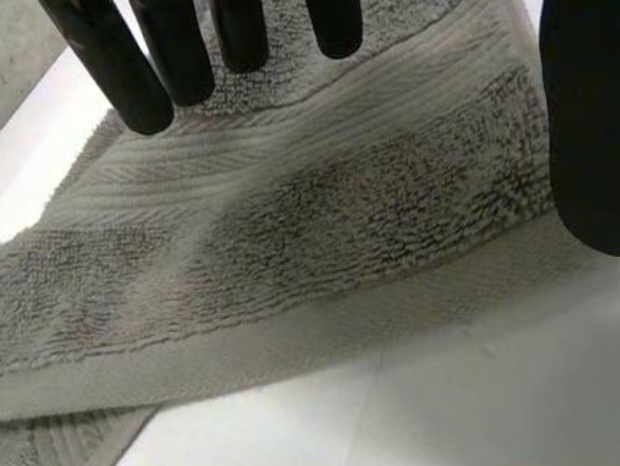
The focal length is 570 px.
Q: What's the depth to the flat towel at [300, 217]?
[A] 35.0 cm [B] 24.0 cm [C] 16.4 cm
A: [C]
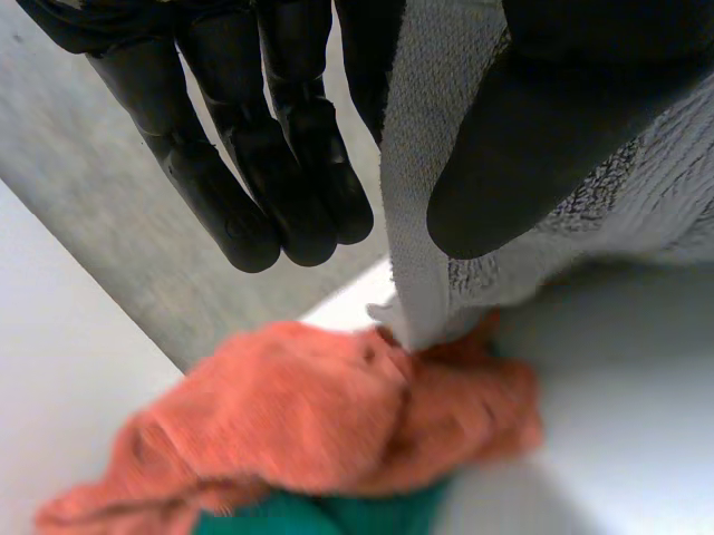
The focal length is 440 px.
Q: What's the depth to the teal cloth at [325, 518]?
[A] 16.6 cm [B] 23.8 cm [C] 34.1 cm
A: [B]
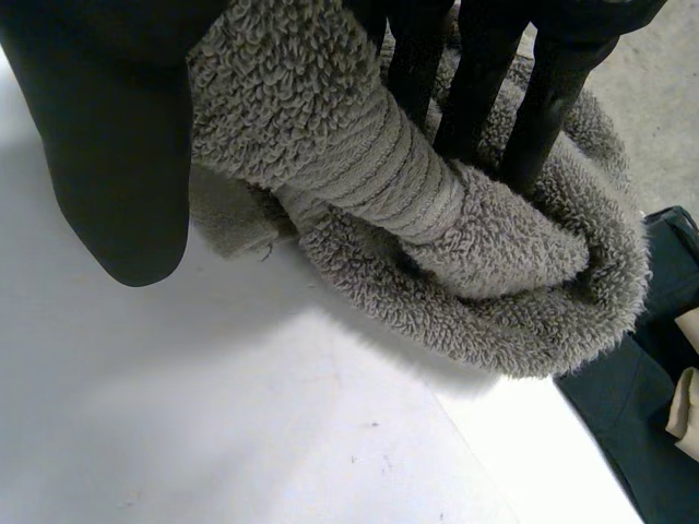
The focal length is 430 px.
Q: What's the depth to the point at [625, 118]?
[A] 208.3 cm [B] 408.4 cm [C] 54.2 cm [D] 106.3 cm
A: [C]
